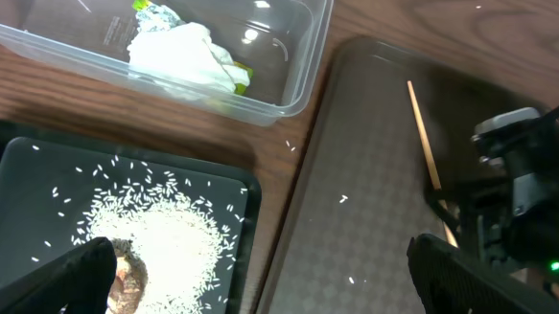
Q1. Should the TCP slide left or right to align with the black tray at (12, 171)? Return JSON.
A1. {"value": "left"}

Q2. what depth is the black tray at (12, 171) at
[inches] Return JSON.
A2. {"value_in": 12.1}

